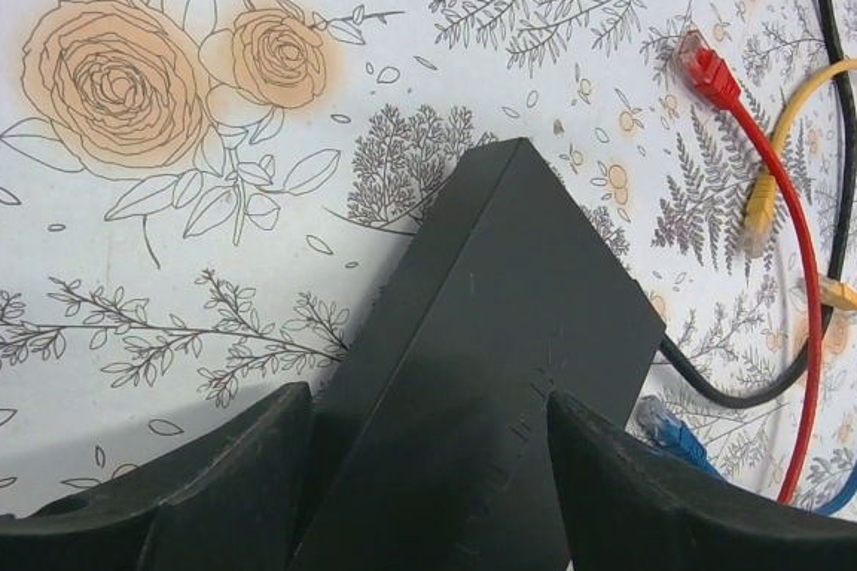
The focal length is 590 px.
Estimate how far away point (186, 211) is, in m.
0.14
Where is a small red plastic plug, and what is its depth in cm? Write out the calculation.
Position in the image: (711, 79)
Edges: (684, 36), (731, 107)
Span in the image = √((731 − 684)² + (107 − 36)²) = 85 px
Real span ≈ 3.9 cm
Distance from the camera = focal length × real span / span in the image = 590 × 3.9 / 85 = 27.1 cm
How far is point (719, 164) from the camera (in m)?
0.28
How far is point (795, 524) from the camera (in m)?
0.07
